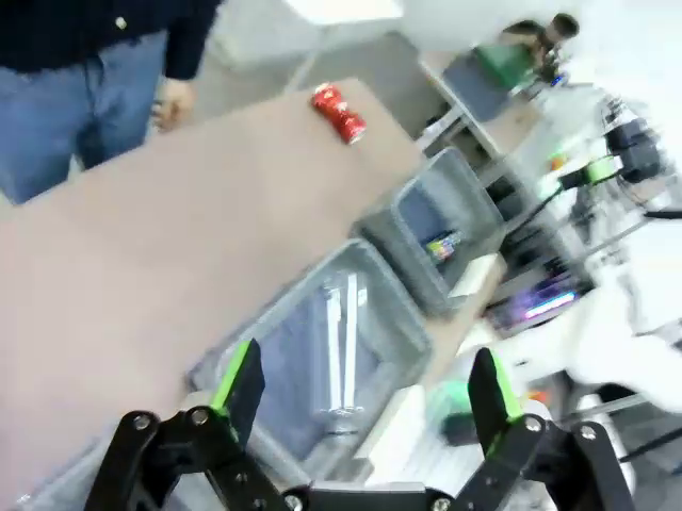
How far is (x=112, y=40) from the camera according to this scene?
40.3 centimetres

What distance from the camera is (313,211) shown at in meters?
0.647

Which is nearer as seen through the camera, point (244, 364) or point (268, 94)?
point (244, 364)

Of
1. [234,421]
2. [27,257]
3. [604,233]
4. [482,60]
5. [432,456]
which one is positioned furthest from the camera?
[604,233]

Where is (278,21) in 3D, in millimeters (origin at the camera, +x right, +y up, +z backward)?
(-349, 1340, -1853)

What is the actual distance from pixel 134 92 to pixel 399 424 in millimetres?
670

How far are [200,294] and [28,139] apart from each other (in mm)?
395

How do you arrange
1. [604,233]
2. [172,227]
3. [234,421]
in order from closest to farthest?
[234,421] < [172,227] < [604,233]

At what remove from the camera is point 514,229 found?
5.622 ft

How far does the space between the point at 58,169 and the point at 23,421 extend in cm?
46.2

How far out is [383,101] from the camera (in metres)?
2.439

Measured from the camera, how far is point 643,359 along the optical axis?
0.541 m

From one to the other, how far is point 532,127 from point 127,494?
2320 mm

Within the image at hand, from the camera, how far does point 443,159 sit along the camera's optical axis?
2.531 ft

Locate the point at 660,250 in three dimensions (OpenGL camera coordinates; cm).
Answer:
(150.7, 5.1, -137.8)

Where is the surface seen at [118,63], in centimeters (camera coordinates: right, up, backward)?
(-34.1, 30.4, -46.9)

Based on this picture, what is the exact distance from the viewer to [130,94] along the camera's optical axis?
1.806 feet

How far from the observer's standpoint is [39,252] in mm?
390

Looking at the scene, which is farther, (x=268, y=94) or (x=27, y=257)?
(x=268, y=94)

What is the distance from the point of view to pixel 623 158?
42.1cm

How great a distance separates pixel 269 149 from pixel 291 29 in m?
1.780

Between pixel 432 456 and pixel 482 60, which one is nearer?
pixel 432 456

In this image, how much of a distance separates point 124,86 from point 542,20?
3061 mm
